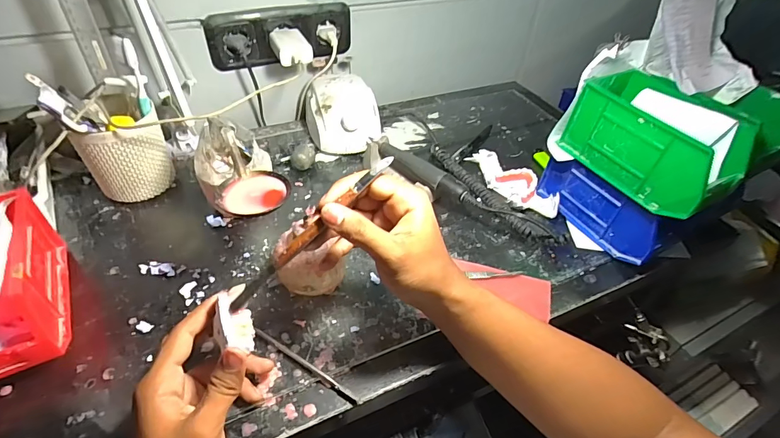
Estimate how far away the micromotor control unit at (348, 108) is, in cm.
64.7
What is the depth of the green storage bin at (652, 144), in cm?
45.4
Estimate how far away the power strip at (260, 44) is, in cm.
62.1
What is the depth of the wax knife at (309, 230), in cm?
32.3
